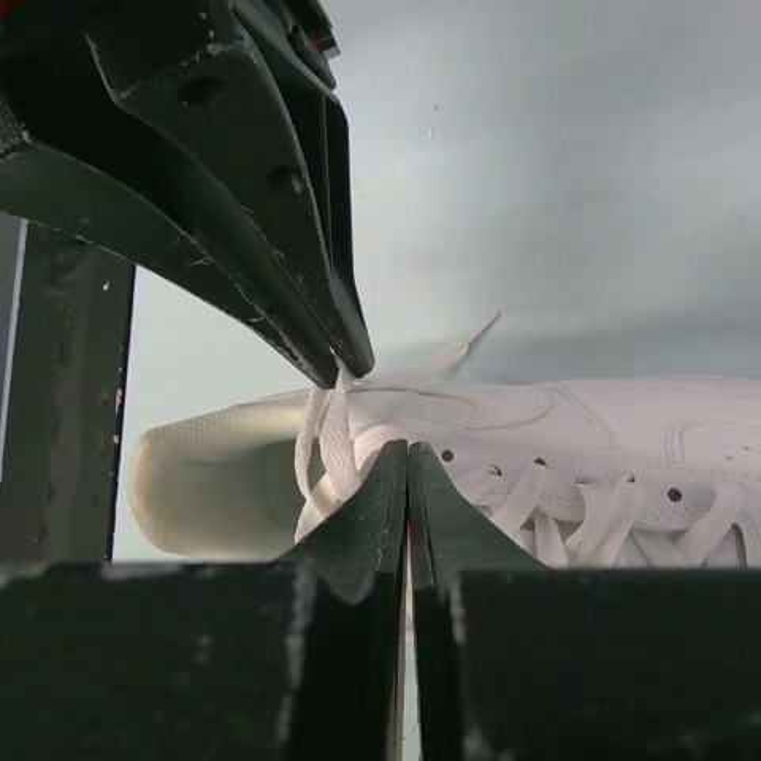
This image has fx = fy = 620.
The forward distance from the fingertips along the gripper's pointing direction to the shoe at (630, 471) is 12 mm.
Laterally, the shoe at (630, 471) lies away from the gripper tips by 64 mm to the right.
